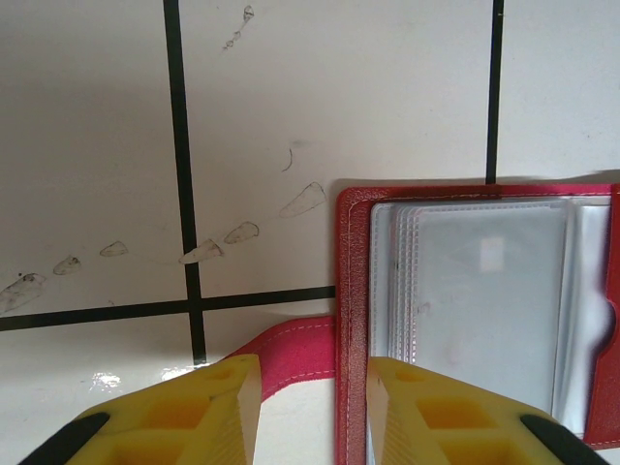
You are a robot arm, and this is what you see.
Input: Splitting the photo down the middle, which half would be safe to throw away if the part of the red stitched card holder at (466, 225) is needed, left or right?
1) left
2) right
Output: 1)
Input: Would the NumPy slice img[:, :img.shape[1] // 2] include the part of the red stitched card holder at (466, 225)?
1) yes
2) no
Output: 2)
